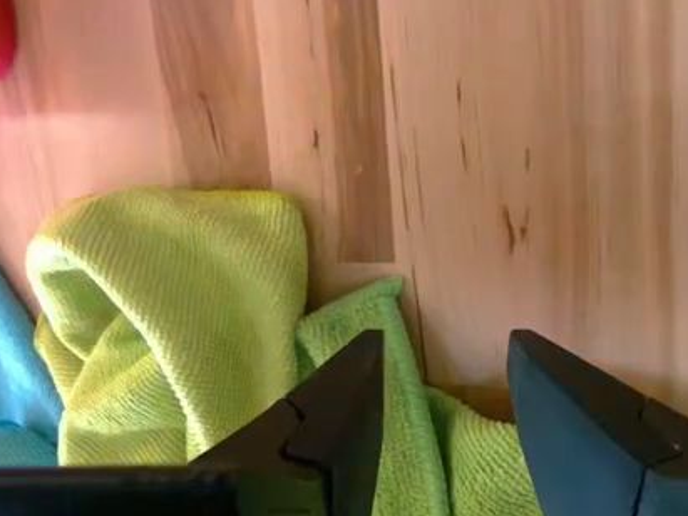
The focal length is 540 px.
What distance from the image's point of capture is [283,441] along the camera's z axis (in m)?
0.064

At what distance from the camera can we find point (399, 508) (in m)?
0.154

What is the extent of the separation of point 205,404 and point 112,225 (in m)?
0.061

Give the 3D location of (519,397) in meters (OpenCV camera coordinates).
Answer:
(0.032, 0.025, 0.095)

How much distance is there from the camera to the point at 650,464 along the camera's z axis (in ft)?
0.180

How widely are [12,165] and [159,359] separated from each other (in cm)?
14.1

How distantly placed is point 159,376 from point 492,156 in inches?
4.78

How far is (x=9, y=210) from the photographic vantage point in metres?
0.256

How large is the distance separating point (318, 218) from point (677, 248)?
10.7 cm

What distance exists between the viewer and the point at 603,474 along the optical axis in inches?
2.52

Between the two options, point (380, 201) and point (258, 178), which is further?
point (258, 178)

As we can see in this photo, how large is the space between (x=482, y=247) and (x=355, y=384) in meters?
0.090

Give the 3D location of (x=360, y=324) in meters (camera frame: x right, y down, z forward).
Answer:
(0.006, 0.020, 0.167)

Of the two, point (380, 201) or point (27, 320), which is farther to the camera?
point (27, 320)

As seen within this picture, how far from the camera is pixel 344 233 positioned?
17.8 centimetres

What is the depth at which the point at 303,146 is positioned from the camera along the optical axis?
0.179 m

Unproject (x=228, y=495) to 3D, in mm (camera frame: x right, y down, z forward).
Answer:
(-7, 15, 35)

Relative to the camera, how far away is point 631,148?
13.3 cm

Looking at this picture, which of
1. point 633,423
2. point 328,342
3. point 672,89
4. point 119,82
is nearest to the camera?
point 633,423

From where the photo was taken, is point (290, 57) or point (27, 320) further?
point (27, 320)

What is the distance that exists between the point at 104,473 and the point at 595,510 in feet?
0.197

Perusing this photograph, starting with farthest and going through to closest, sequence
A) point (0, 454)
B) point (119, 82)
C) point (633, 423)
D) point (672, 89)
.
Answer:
1. point (0, 454)
2. point (119, 82)
3. point (672, 89)
4. point (633, 423)

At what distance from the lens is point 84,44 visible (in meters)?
0.216
